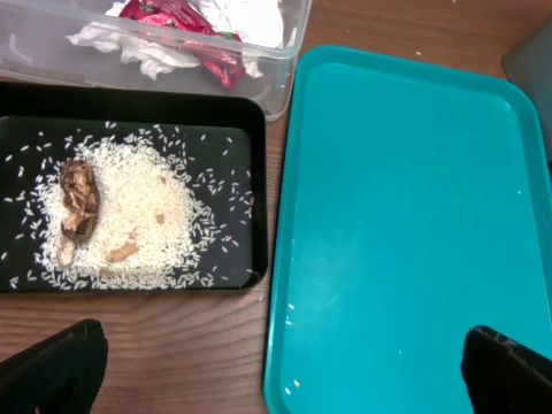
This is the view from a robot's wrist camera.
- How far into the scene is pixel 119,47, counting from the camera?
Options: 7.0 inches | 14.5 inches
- 14.5 inches
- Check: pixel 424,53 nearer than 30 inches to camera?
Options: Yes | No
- Yes
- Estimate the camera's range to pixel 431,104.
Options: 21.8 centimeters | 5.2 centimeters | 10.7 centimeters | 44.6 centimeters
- 44.6 centimeters
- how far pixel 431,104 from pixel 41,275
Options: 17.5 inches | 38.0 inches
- 17.5 inches
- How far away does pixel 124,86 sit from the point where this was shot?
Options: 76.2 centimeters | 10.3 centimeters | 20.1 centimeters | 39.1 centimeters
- 39.1 centimeters
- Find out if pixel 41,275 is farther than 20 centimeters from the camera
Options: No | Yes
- Yes
